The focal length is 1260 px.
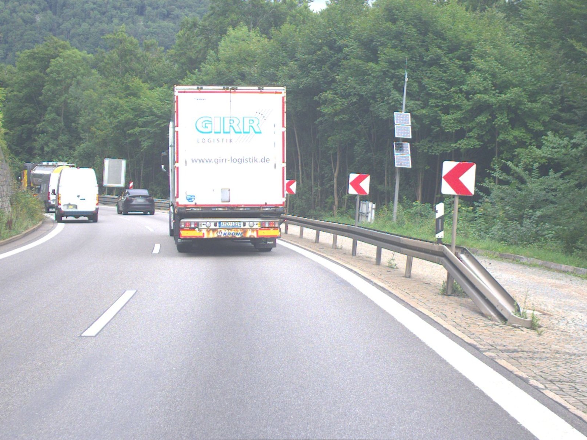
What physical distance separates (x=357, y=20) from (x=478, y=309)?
6359 centimetres

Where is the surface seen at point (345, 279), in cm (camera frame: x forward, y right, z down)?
(2174, 91, 103)

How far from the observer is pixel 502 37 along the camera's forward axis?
68376mm

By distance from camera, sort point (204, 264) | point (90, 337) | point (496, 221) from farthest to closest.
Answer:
point (496, 221)
point (204, 264)
point (90, 337)

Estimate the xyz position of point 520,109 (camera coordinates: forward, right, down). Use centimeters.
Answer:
(6596, 1190, -579)

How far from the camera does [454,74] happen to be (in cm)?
6738

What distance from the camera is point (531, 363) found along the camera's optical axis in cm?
1159

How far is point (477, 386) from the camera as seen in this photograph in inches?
397

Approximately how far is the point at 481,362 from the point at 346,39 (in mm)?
68044

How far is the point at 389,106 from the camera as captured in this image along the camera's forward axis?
226ft

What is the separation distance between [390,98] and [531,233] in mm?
22542

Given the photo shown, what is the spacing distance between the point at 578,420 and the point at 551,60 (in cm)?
5988

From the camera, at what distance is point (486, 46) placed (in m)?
67.7

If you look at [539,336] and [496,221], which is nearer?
[539,336]

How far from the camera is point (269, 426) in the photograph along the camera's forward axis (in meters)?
8.32

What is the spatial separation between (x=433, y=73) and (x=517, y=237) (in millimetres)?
22628

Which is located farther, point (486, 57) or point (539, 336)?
point (486, 57)

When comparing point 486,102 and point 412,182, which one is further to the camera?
point 412,182

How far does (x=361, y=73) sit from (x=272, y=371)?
205 feet

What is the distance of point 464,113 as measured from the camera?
69919 mm

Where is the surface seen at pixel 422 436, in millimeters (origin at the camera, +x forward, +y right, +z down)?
(8030, 826, 1373)

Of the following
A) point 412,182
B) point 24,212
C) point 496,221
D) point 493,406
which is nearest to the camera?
point 493,406

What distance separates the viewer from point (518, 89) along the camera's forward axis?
217ft
